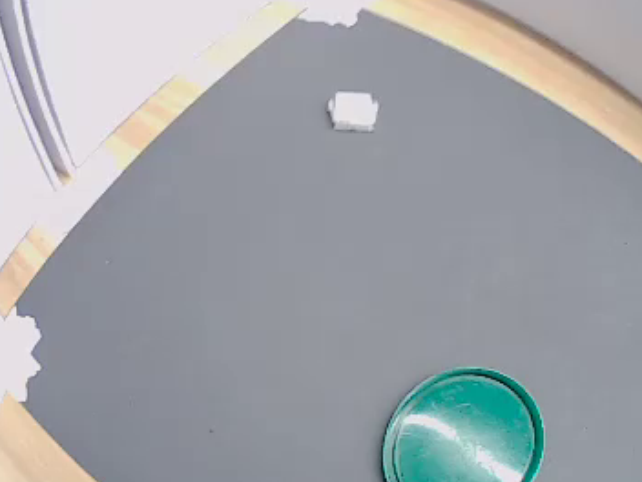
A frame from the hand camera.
I'm trying to tell which is farther from the camera, the white terminal at x=352, y=112 or the green lid at x=465, y=446.
white terminal

I'm trying to tell which is farther from the camera, point x=548, y=114 or point x=267, y=446.
point x=548, y=114

Along the viewing direction, how far away is point x=444, y=214 (cm)? Just the number.
29.3

what depth is point x=476, y=322 at
Use cm. Just the number.
26.1

